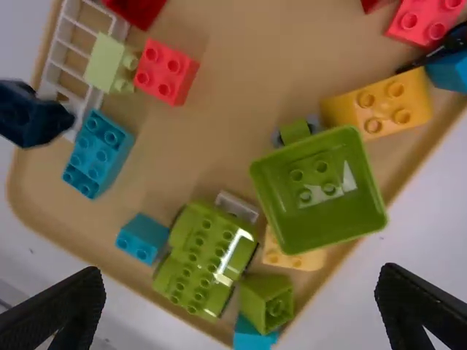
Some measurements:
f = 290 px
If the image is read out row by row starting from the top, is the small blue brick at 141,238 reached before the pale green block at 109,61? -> no
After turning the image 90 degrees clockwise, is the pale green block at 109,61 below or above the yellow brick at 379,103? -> above
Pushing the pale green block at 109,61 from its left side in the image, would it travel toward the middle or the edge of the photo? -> the middle
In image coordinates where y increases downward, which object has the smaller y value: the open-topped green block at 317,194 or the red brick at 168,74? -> the red brick
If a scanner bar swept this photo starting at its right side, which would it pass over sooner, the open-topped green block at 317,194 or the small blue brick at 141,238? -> the open-topped green block
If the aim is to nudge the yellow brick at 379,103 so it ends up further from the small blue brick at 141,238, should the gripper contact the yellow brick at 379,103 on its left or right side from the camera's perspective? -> left
